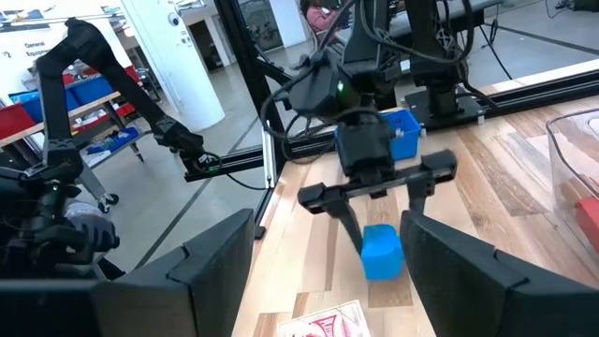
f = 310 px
[INFO] fingertip-to-playing-card box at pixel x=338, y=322 lateral offset: 0.029 meters to the right
[INFO] wrist frame vert delta from the tool axis to the playing-card box: 0.195 meters down
